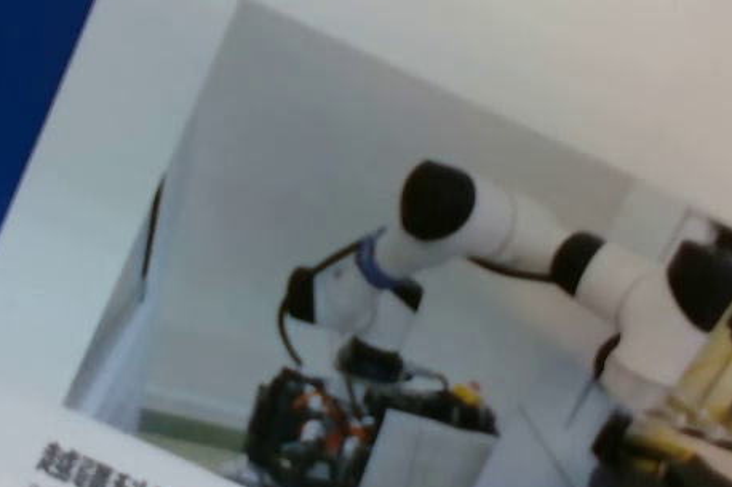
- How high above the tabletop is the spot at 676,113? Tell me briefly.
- Its height is 0.0 centimeters.
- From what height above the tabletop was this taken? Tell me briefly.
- The camera is at 12.5 centimeters.
